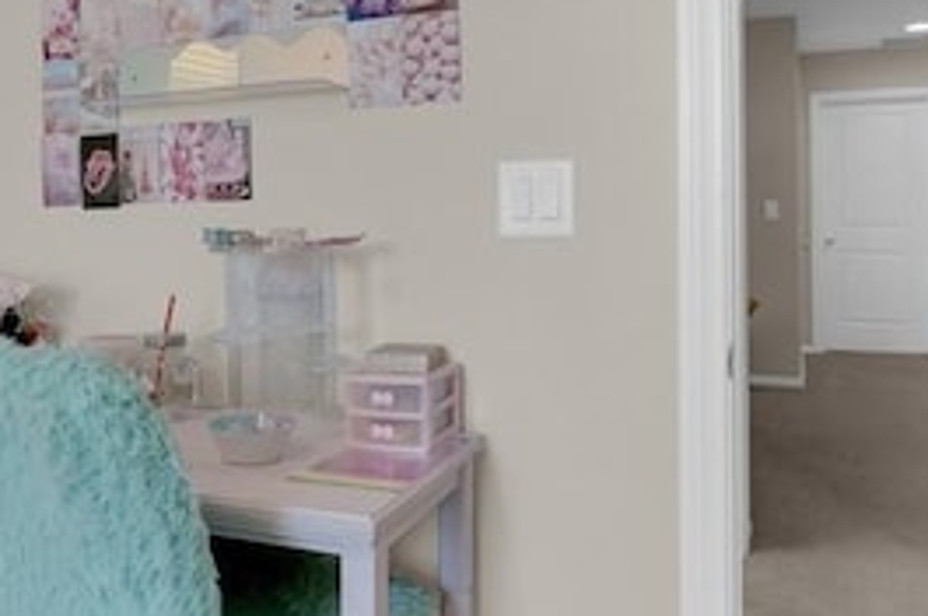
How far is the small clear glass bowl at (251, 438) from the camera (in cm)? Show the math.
Edges: (208, 433), (295, 435)
Actual size parallel to the image plane ≈ 12.6 cm
Size in the image = √((295 - 208)² + (435 - 433)²) = 87 px
Focal length ≈ 970 px
Distance = focal length × actual size / size in the image = 970 × 12.6 / 87 = 140.5 cm
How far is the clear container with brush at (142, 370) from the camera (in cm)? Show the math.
Edges: (79, 344), (190, 342)
Actual size parallel to the image plane ≈ 20.1 cm
Size in the image = √((190 - 79)² + (344 - 342)²) = 111 px
Distance = focal length × actual size / size in the image = 970 × 20.1 / 111 = 175.6 cm
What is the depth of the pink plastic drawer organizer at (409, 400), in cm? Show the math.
Edges: (338, 398), (464, 398)
Actual size parallel to the image plane ≈ 18.7 cm
Size in the image = 464 - 338 = 126 px
Distance = focal length × actual size / size in the image = 970 × 18.7 / 126 = 144.0 cm
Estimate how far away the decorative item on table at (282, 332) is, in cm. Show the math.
Edges: (284, 229), (284, 414)
Actual size parallel to the image plane ≈ 32.7 cm
Size in the image = 414 - 229 = 185 px
Distance = focal length × actual size / size in the image = 970 × 32.7 / 185 = 171.5 cm
